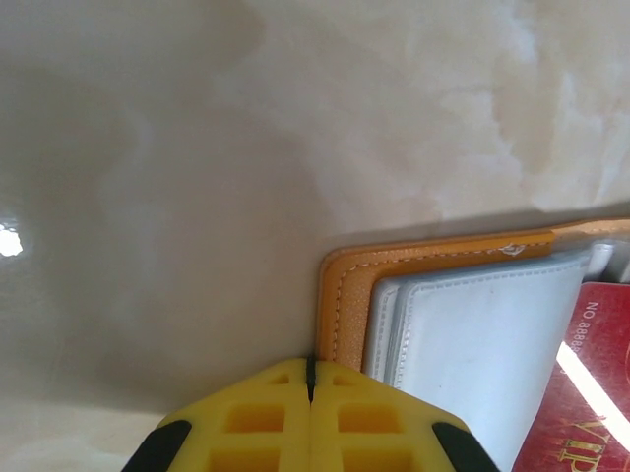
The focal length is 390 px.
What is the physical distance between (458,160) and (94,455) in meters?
0.101

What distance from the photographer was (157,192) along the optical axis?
0.063 meters

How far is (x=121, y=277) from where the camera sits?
6.8 cm

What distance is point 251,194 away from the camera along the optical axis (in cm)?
6.9

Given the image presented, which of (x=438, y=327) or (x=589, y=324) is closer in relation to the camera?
(x=438, y=327)

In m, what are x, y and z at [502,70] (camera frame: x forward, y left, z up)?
(0.073, -0.037, 0.032)

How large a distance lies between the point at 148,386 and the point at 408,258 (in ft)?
0.201

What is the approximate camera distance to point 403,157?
0.246 ft

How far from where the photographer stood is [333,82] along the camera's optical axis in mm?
64

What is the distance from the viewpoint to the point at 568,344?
0.113 meters

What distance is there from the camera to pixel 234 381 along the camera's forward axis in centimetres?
8.7

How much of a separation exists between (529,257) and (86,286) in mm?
98

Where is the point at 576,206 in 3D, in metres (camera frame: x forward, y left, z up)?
(0.097, -0.068, 0.008)

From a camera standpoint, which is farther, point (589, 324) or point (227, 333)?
point (589, 324)

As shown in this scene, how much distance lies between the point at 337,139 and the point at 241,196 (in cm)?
2.0

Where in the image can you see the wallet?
(346, 295)

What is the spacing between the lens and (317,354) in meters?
0.089

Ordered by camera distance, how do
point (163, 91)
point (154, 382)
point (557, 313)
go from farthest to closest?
point (557, 313), point (154, 382), point (163, 91)
